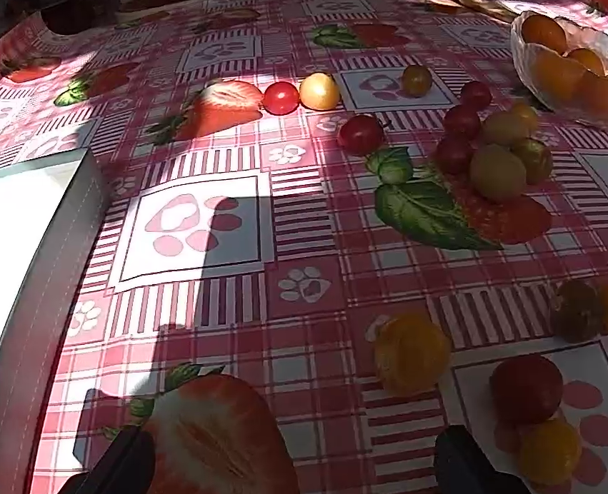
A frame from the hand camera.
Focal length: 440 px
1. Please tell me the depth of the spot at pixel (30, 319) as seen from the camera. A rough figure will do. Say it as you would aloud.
One hundred forty millimetres.
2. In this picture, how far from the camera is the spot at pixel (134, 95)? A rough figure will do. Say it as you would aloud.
Three hundred twenty-eight millimetres.
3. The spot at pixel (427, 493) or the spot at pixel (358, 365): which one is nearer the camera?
The spot at pixel (427, 493).
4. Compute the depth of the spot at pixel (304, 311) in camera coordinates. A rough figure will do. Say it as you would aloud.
One hundred fifty-nine millimetres.
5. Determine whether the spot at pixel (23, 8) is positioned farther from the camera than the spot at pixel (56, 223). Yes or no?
Yes.
